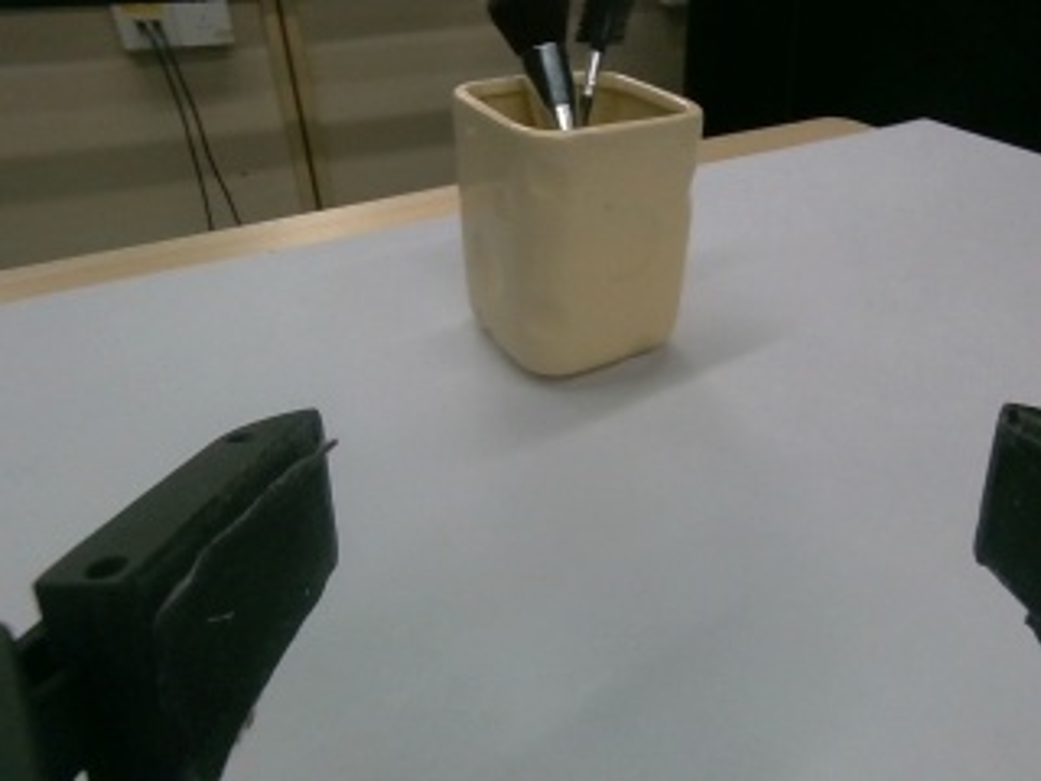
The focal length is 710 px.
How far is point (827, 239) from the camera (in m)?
0.443
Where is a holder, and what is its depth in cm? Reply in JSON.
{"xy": [580, 222], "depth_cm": 26.3}
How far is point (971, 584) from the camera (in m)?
0.228
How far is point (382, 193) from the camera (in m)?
1.567
